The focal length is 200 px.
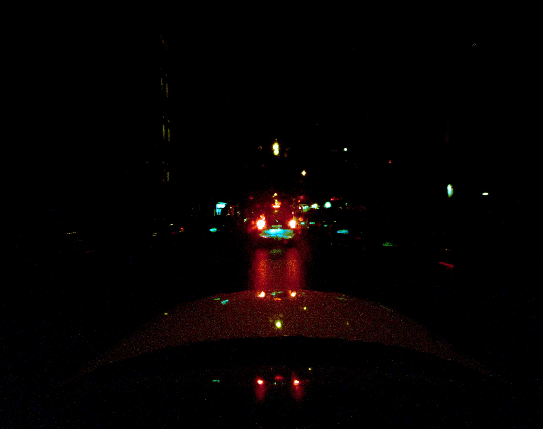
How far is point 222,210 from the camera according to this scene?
3005cm

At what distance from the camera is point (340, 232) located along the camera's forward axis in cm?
775

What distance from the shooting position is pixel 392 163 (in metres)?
20.5

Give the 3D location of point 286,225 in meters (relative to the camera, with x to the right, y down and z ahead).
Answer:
(0.53, 0.61, 9.97)

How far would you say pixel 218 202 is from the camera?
24866 millimetres

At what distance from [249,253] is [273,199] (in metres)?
3.24

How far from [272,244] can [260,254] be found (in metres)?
2.33

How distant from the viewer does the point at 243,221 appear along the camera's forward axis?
95.8 ft

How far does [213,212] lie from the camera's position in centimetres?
2528

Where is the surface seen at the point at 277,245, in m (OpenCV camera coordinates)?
(0.09, 1.52, 9.77)

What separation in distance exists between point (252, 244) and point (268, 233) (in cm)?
95

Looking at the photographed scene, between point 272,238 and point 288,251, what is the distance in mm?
1915

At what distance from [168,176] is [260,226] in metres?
10.6

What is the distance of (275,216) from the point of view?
9.98 meters

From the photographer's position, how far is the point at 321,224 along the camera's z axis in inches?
436

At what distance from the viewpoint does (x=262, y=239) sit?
9949 millimetres

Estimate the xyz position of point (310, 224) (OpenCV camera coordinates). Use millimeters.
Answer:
(2405, 722, 13936)
